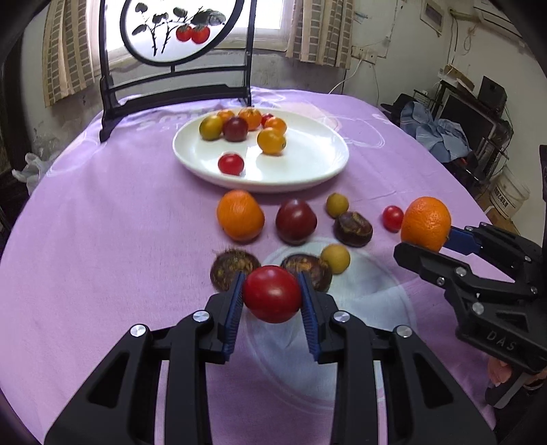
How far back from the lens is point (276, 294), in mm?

~100 millimetres

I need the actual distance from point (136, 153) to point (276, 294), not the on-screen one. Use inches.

~12.7 inches

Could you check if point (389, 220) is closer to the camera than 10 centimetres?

nope

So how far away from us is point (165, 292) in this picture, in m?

~0.154 metres

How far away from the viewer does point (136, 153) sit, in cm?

~27.9 centimetres

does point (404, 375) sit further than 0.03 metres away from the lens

yep

